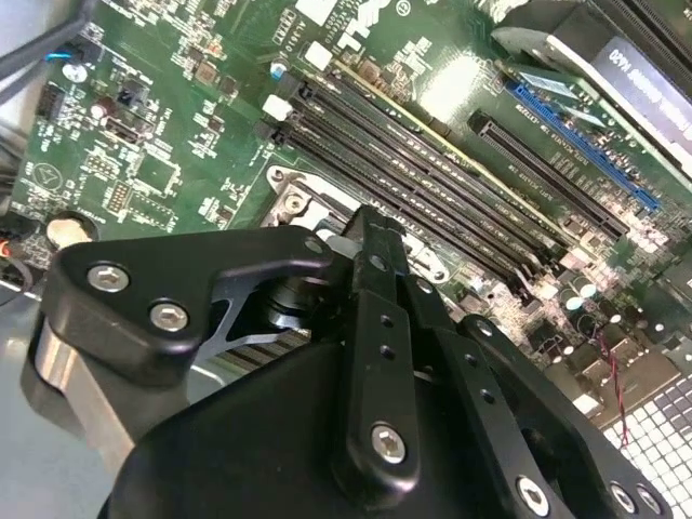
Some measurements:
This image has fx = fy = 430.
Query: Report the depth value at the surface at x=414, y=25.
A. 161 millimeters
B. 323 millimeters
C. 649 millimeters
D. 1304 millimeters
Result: A
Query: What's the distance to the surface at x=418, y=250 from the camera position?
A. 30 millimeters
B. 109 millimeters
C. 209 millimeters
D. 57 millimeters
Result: C
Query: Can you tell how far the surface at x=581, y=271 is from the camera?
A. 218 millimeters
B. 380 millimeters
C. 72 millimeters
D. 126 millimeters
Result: A
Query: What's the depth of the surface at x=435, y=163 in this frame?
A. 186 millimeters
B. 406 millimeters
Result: A
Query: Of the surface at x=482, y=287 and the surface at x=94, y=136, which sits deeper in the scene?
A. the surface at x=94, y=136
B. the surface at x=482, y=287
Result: B
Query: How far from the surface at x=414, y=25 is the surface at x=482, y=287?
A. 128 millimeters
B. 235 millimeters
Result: A
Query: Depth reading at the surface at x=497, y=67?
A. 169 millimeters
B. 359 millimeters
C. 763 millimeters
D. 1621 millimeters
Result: A
